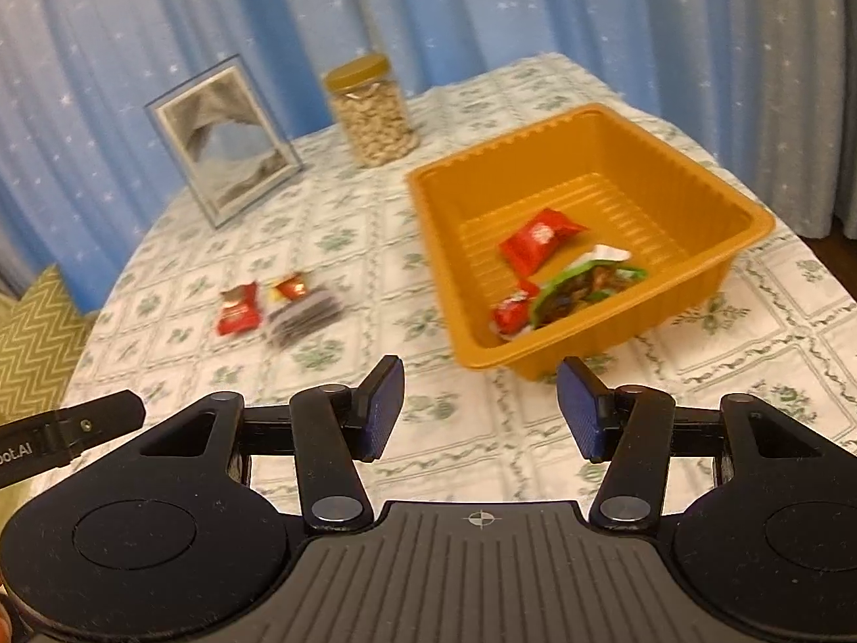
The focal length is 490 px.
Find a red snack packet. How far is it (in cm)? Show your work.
Position in the image: (549, 229)
Opposite edges: (509, 264), (567, 217)
Span in the image = √((567 − 509)² + (264 − 217)²) = 75 px
Real span ≈ 6.2 cm
Distance = focal length × real span / span in the image = 490 × 6.2 / 75 = 40.5 cm
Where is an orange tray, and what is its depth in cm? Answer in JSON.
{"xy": [644, 199], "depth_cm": 41.9}
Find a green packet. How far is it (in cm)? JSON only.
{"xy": [585, 282], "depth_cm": 34.1}
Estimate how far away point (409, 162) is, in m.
0.645
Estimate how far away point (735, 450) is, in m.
0.067
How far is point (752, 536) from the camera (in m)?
0.047
